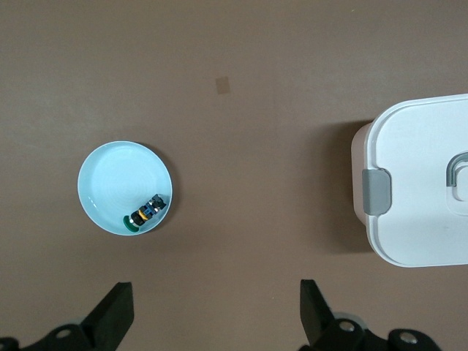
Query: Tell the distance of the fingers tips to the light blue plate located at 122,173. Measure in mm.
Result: 448 mm.
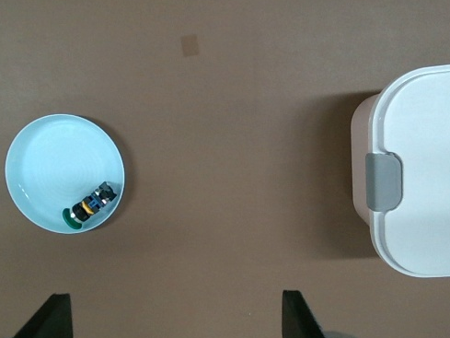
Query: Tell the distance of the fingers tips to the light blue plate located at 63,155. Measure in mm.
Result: 444 mm.
